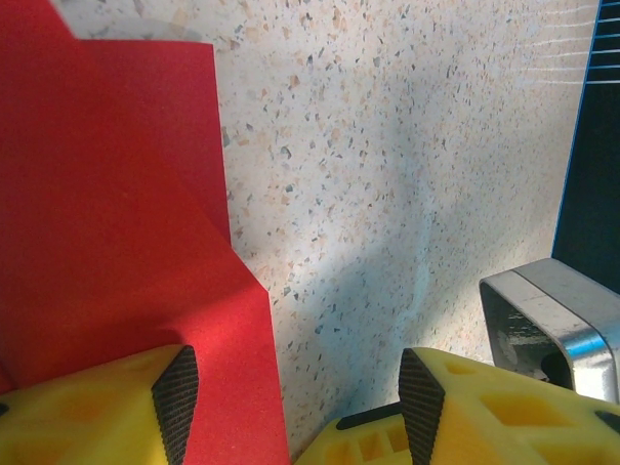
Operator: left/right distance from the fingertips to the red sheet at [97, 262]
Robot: Left: 1.5 inches.
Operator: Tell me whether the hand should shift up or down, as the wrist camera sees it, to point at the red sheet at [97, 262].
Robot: Up.
